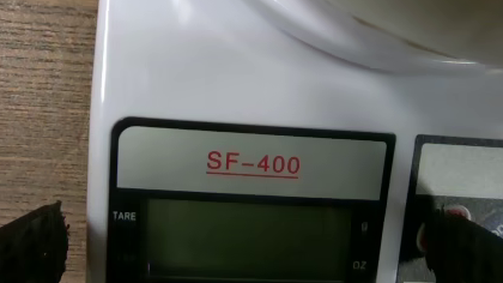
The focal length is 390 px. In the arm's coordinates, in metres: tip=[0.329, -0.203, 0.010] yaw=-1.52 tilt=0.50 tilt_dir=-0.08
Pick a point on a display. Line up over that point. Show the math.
Display: pixel (213, 240)
Spot straight below the gripper: (252, 231)
Gap right in the image ≈ -0.010 m
Gap up in the image ≈ -0.002 m
Image right, in the arm's axes = (cos(yaw), sin(yaw)) = (cos(-1.52), sin(-1.52)) = (0.051, -0.999)
Image up, in the arm's axes = (-sin(yaw), cos(yaw)) = (0.999, 0.051)
Move = gap right × image right + gap up × image up = -0.010 × (0.051, -0.999) + (-0.002) × (0.999, 0.051) = (-0.003, 0.010) m
New position = tip + move = (0.329, -0.203) + (-0.003, 0.010) = (0.326, -0.193) m
Length of the move = √((-0.003)² + 0.010²) = 0.010 m
Lined up before moving (within 0.02 m)? 0.010 < 0.02, so yes
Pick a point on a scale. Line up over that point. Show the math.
Scale: pixel (270, 145)
Spot straight below the gripper: (252, 231)
Gap right in the image ≈ 0.004 m
Gap up in the image ≈ 0.021 m
Image right, in the arm's axes = (cos(yaw), sin(yaw)) = (cos(-1.52), sin(-1.52)) = (0.051, -0.999)
Image up, in the arm's axes = (-sin(yaw), cos(yaw)) = (0.999, 0.051)
Move = gap right × image right + gap up × image up = 0.004 × (0.051, -0.999) + 0.021 × (0.999, 0.051) = (0.021, -0.003) m
New position = tip + move = (0.329, -0.203) + (0.021, -0.003) = (0.350, -0.206) m
Length of the move = √(0.021² + (-0.003)²) = 0.021 m
Lined up before moving (within 0.02 m)? 0.021 ≥ 0.02, so no
